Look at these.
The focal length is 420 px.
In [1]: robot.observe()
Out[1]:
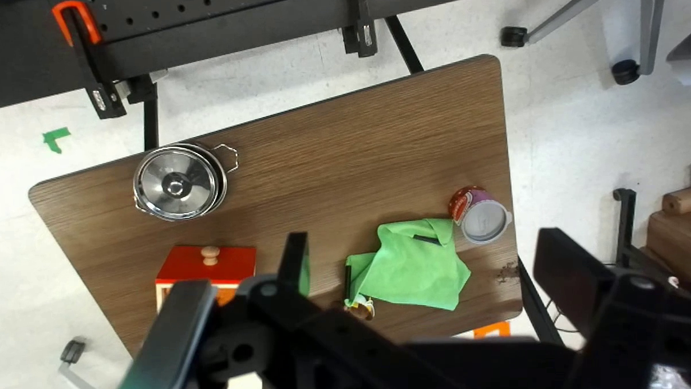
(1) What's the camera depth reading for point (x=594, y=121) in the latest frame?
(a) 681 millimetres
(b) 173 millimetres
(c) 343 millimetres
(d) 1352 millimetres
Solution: (d) 1352 millimetres
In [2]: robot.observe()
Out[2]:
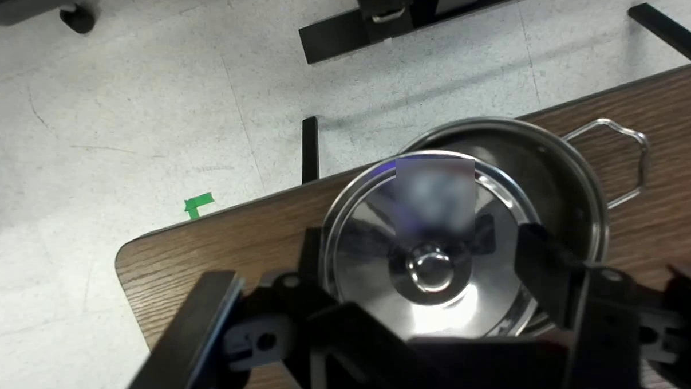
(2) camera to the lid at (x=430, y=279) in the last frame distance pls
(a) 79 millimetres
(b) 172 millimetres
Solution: (b) 172 millimetres
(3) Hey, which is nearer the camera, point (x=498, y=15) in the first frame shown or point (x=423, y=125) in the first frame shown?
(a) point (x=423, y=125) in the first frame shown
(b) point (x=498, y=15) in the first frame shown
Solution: (a) point (x=423, y=125) in the first frame shown
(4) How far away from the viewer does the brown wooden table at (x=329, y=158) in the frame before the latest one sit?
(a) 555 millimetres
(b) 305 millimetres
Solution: (a) 555 millimetres
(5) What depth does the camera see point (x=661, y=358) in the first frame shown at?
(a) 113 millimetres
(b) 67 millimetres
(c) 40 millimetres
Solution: (a) 113 millimetres
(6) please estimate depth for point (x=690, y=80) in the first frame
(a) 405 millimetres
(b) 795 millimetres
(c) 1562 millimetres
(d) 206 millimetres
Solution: (b) 795 millimetres
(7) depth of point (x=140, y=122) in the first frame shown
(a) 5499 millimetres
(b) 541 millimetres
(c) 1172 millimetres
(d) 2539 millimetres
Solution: (c) 1172 millimetres
